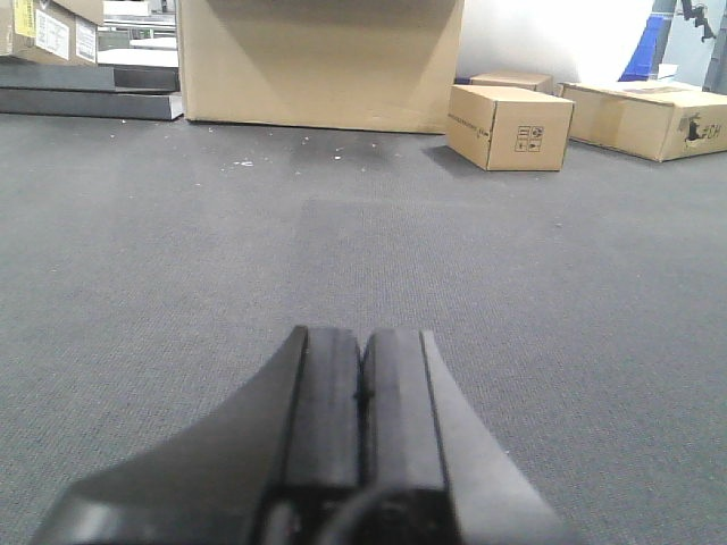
**Which is the more distant of the surface at (x=688, y=443) and the surface at (x=136, y=328)? Reply in plain English.**
I'd go with the surface at (x=136, y=328).

**Distance of the surface at (x=479, y=258) relative to the surface at (x=688, y=443)? Reply in plain English.**
That's roughly 0.230 metres.

**distance camera the surface at (x=439, y=130)
Reply in plain English.**
0.947 metres.

**Which is more close to camera, the surface at (x=479, y=258) or the surface at (x=500, y=192)? Reply in plain English.**
The surface at (x=479, y=258) sits closer.

**Would the surface at (x=384, y=286) be more than 0.8 metres from the camera in this shot? (Y/N)**
N

**How much distance separates the camera from the surface at (x=361, y=253)? Reply in plain English.**
Roughly 0.491 metres.

